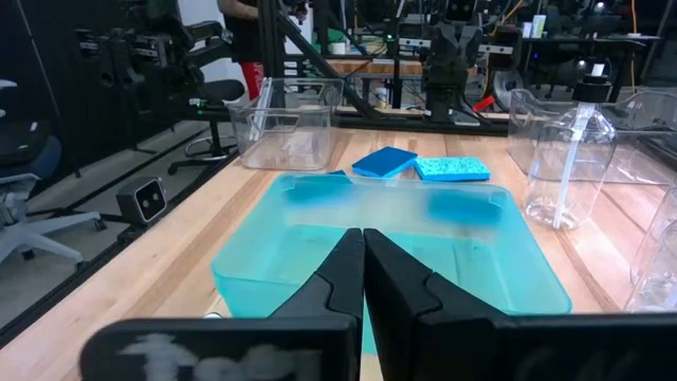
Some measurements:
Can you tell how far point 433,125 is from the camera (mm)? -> About 732 millimetres.
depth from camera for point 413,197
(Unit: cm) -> About 39.7 centimetres.
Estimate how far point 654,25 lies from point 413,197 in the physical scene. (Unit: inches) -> 224.6 inches or so.
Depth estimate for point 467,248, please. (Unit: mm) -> 379 millimetres from the camera.
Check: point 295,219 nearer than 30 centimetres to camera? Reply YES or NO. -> NO
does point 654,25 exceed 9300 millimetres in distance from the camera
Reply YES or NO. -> NO
